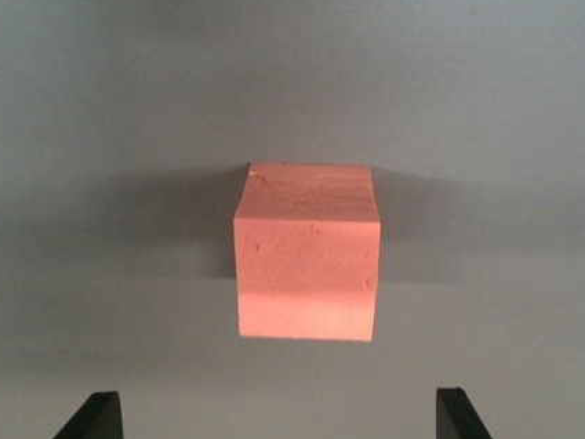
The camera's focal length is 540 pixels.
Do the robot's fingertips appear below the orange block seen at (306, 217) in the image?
Yes.
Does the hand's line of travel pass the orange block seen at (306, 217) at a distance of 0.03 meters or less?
No.
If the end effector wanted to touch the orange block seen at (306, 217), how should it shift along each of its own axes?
Right: 0.008 meters, up: 0.047 meters, forward: 0.065 meters.
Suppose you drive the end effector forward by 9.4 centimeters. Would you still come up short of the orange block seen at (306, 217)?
No.
